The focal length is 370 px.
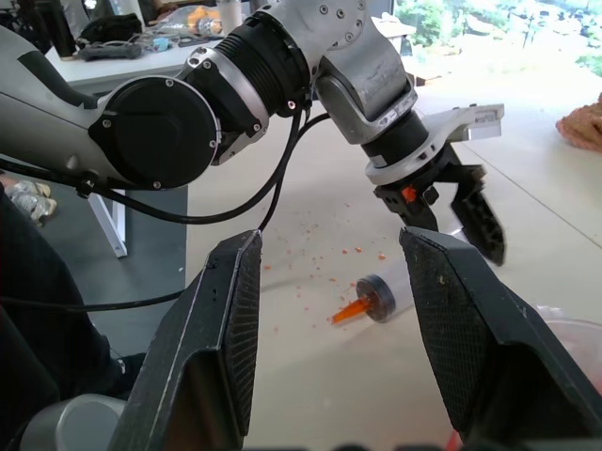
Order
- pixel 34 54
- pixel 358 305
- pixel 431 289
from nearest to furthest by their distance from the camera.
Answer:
1. pixel 431 289
2. pixel 34 54
3. pixel 358 305

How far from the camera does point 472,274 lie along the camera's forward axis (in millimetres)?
69

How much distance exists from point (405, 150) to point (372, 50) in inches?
2.80

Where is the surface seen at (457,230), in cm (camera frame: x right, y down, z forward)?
(16.2, 0.4, 37.0)

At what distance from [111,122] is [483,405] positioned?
0.218 meters

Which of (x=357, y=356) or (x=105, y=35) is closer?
(x=357, y=356)

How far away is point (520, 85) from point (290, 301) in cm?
67.1

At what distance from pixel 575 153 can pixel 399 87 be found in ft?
1.267

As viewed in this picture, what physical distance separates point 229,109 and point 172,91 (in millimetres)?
37

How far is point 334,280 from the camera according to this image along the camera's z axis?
32.8 centimetres

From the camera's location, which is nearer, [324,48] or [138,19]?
[324,48]

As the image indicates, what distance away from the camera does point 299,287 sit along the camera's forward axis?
0.324 metres

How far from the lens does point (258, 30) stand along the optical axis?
0.229 m

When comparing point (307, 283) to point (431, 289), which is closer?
point (431, 289)

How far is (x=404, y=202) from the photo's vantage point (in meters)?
0.277

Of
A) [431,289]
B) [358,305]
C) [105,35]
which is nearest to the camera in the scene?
[431,289]

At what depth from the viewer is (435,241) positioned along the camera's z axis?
82 millimetres

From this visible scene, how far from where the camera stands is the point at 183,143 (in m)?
0.219

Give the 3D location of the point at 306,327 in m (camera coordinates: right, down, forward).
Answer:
(0.008, 0.079, 0.289)

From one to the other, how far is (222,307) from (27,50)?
9.40 inches

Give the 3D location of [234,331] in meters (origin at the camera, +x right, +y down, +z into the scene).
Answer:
(-0.011, 0.019, 0.066)

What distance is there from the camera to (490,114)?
27.2 centimetres

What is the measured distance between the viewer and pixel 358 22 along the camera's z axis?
0.768 feet
